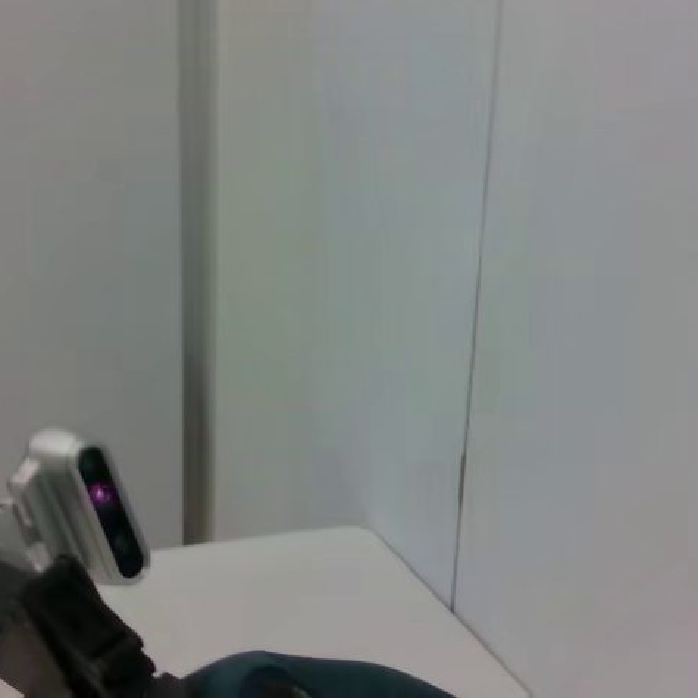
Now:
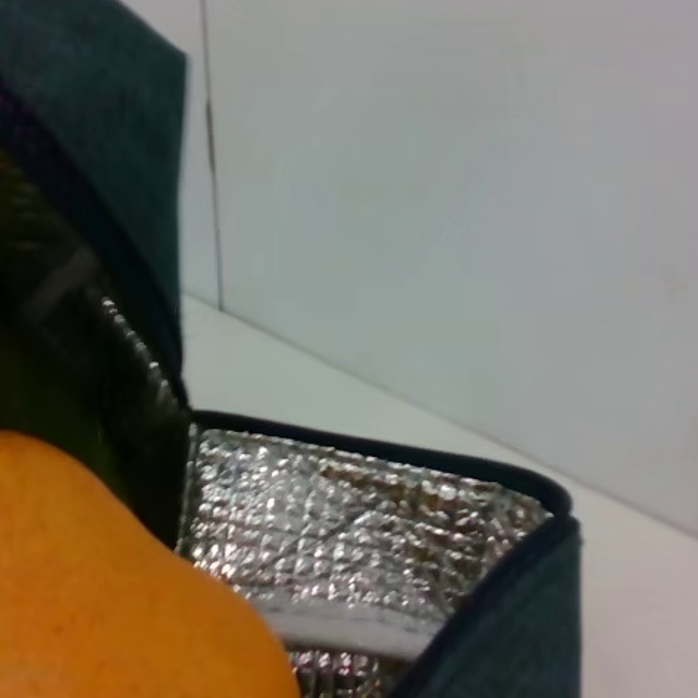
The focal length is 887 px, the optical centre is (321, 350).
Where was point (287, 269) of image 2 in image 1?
[512, 606]
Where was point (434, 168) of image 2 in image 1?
[638, 593]
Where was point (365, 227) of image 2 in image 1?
[579, 607]
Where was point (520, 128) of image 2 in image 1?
out of view
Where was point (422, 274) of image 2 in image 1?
[621, 666]
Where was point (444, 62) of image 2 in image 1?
[653, 523]
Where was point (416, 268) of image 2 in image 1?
[617, 659]
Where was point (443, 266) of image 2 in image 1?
[638, 669]
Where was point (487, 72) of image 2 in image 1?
[685, 548]
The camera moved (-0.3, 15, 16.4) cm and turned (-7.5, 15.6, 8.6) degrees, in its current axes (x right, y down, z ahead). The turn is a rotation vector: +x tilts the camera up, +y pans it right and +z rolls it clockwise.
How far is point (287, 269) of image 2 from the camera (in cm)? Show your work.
Match in image 1: (512, 606)
Lens distortion: small
Without the rotation = (512, 606) rotated by (7.5, -15.6, -8.6) degrees = (292, 467)
Parallax in y = 467 - 269 = 198 px
Pixels from centre = 467 - 350 = 117 px
Depth = (focal length * move down - pixels from centre * move ahead) / parallax = (887 * 15 - 117 * 16.4) / 198 = (13305 - 1918.8) / 198 = 11386.2 / 198 = 57.5 cm
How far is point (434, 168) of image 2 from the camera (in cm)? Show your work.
Match in image 1: (638, 593)
Lens distortion: small
Without the rotation = (638, 593) rotated by (7.5, -15.6, -8.6) degrees = (402, 433)
Parallax in y = 433 - 168 = 265 px
Pixels from centre = 433 - 350 = 83 px
Depth = (focal length * move down - pixels from centre * move ahead) / parallax = (887 * 15 - 83 * 16.4) / 265 = (13305 - 1361.2) / 265 = 11943.8 / 265 = 45.1 cm
